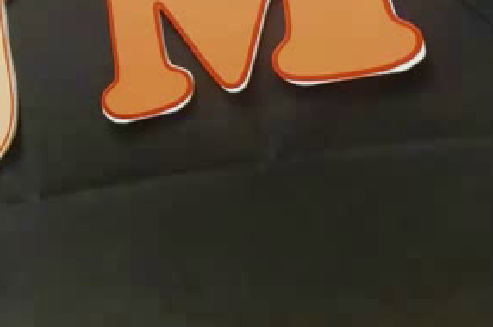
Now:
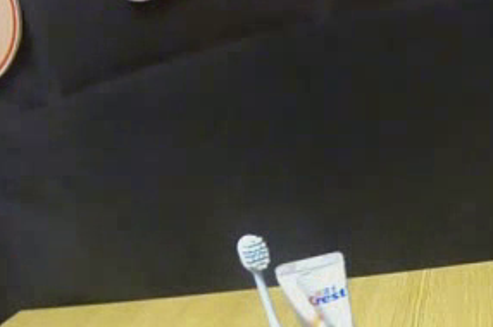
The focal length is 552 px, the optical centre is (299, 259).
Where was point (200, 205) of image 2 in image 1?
[145, 316]
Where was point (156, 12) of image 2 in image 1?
[131, 136]
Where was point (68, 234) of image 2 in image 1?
[22, 324]
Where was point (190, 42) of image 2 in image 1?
[155, 166]
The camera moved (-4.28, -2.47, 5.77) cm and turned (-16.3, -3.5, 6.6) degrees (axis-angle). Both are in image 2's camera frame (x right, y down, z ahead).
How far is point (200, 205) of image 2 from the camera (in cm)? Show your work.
In image 1: (145, 316)
Lens distortion: too large to triangulate
Depth: about 63.6 cm
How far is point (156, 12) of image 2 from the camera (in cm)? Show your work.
In image 1: (131, 136)
Lens distortion: too large to triangulate
Depth: about 49.1 cm
